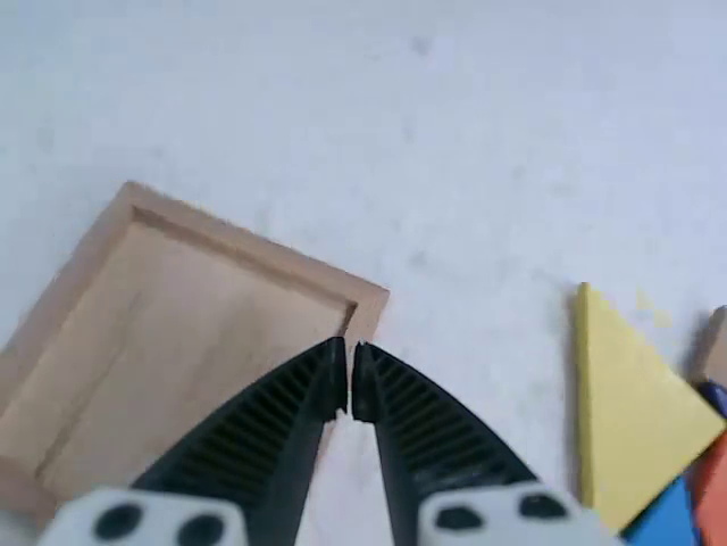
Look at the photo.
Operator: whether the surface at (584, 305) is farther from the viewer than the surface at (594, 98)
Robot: No
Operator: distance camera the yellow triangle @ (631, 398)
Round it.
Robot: 18 centimetres
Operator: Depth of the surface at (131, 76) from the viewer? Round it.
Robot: 24 centimetres
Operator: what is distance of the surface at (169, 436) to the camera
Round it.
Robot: 18 centimetres
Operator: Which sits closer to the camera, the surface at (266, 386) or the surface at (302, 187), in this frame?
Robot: The surface at (266, 386)
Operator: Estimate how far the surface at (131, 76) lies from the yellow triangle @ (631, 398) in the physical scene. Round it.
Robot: 25 centimetres
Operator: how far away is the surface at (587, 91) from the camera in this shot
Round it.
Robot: 24 centimetres
